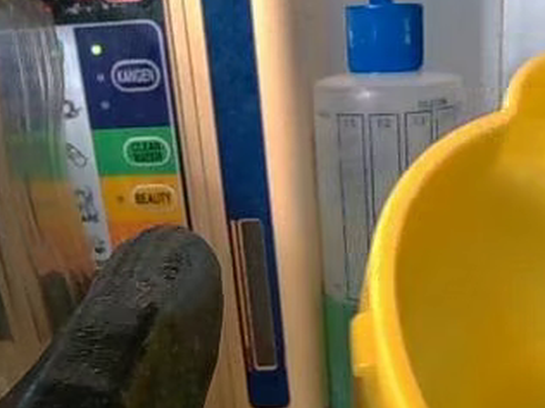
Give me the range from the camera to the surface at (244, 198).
I'd say 0.278 m.
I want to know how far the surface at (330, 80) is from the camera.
The camera is 0.270 m from the surface at (330, 80).
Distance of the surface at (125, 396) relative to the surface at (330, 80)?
It's about 0.218 m.
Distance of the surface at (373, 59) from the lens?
About 0.265 m from the camera.
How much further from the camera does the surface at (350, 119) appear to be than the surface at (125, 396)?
Around 0.194 m deeper.
